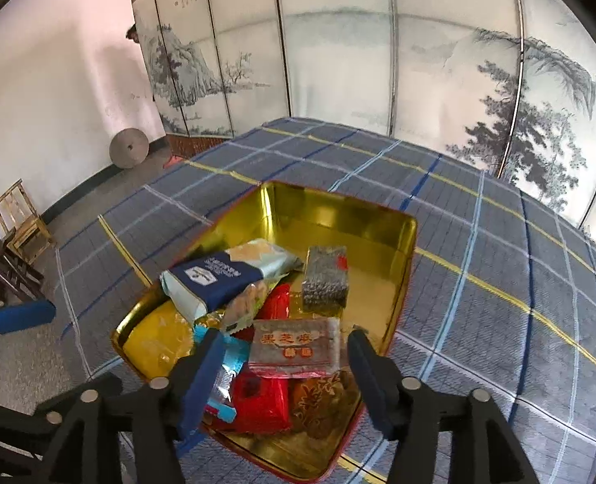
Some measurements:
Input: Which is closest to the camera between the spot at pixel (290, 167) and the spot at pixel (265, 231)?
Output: The spot at pixel (265, 231)
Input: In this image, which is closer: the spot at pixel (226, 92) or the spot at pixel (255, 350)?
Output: The spot at pixel (255, 350)
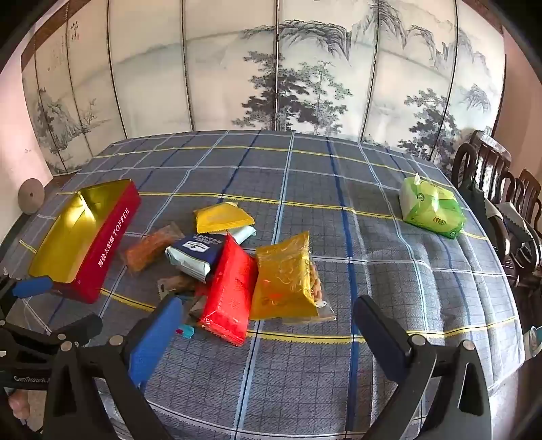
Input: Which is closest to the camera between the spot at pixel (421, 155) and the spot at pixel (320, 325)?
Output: The spot at pixel (320, 325)
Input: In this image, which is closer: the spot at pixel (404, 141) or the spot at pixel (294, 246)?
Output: The spot at pixel (294, 246)
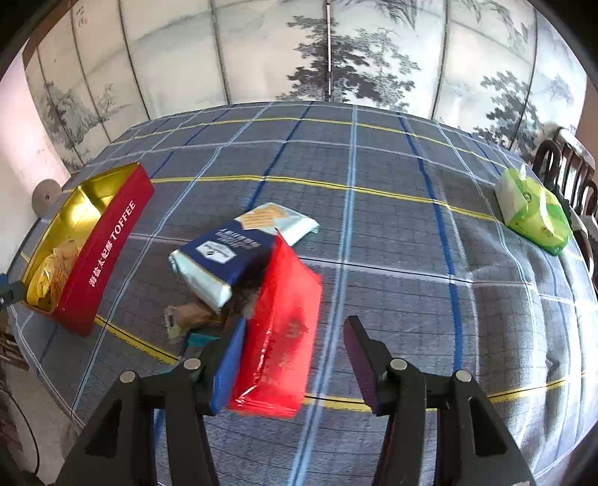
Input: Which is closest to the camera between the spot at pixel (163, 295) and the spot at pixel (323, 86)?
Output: The spot at pixel (163, 295)
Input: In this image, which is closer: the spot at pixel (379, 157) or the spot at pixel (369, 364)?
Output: The spot at pixel (369, 364)
